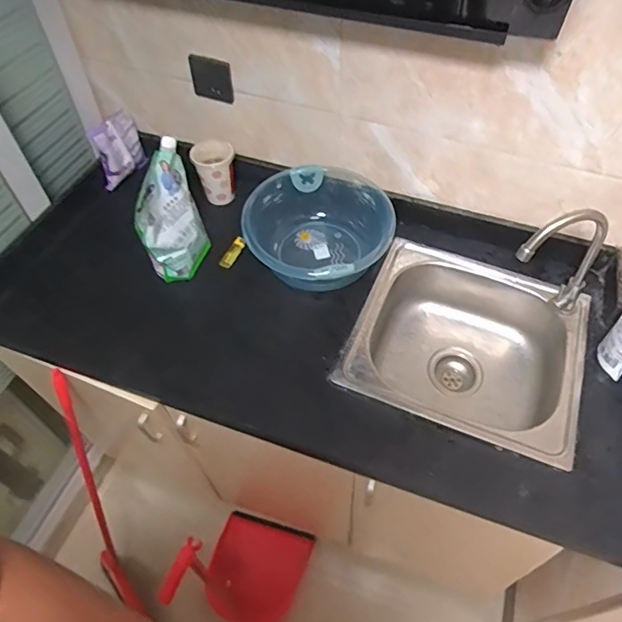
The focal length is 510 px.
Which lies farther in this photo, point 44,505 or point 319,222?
point 44,505

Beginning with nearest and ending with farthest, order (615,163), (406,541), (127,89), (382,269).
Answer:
(615,163), (382,269), (127,89), (406,541)

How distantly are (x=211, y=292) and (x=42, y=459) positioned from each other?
0.779 m

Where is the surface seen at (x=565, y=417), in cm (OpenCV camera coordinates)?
(42.5, 17.6, 83.6)

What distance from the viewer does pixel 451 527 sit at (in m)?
1.417

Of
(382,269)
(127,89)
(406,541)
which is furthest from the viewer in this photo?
(406,541)

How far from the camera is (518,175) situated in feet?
3.021

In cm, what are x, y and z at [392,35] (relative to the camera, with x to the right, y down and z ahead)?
(13.2, -45.0, 78.3)

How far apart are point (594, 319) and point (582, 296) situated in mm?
49

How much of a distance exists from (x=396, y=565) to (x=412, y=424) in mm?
778

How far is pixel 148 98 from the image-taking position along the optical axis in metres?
1.131

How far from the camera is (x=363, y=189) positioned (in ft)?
3.392

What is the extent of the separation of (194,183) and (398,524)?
1.044m

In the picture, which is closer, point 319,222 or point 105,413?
point 319,222

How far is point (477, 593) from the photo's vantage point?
4.573 ft

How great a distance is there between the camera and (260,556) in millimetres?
1462

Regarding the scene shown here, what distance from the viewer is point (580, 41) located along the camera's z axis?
2.292ft

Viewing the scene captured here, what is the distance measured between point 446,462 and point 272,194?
2.050ft

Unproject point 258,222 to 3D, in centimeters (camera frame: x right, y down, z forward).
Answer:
(-10.4, -18.1, 102.5)

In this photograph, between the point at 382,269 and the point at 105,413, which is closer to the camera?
the point at 382,269

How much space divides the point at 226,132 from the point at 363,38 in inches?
16.60

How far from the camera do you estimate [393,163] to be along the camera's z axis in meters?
1.014

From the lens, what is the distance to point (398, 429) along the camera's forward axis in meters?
0.858
